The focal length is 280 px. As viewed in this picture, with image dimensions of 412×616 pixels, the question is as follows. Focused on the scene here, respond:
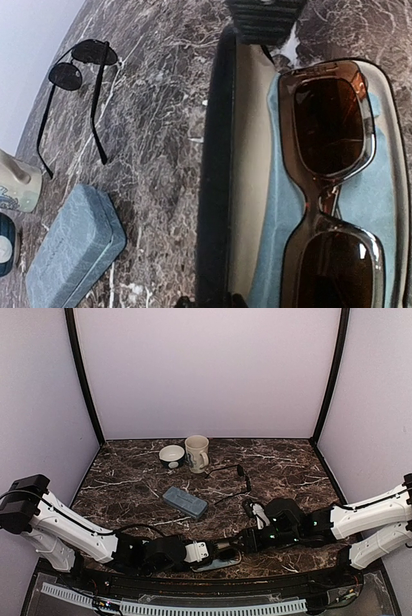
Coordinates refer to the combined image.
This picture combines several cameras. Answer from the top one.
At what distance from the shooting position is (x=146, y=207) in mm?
215

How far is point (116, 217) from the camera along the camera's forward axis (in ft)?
0.75

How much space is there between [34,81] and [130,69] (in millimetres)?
424

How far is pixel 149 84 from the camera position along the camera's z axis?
270 millimetres

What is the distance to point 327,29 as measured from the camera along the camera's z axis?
0.17 metres

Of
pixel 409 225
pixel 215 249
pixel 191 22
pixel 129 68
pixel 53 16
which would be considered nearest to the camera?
pixel 215 249

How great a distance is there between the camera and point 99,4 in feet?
1.66

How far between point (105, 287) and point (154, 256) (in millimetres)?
68

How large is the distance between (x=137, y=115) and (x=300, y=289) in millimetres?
214

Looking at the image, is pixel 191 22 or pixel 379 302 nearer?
pixel 379 302

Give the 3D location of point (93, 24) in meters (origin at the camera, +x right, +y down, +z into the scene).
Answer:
(-0.220, -0.253, 0.474)

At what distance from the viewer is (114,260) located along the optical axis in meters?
0.22

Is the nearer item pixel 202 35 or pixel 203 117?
pixel 203 117

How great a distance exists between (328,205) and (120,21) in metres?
0.40

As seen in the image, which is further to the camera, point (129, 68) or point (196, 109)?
point (129, 68)

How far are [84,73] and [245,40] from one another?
15.15 inches

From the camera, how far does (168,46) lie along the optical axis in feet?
0.90

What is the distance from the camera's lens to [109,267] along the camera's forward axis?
0.22m

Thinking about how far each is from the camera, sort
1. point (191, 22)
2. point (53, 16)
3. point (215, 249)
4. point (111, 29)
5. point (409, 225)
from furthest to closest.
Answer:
point (53, 16) > point (111, 29) > point (191, 22) > point (409, 225) > point (215, 249)

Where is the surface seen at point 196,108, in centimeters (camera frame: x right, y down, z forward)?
(-0.7, -3.6, 21.8)

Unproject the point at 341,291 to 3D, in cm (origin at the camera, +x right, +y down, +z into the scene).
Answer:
(5.8, 5.8, 9.9)

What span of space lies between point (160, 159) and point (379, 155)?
162 mm

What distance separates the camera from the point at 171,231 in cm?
19.3
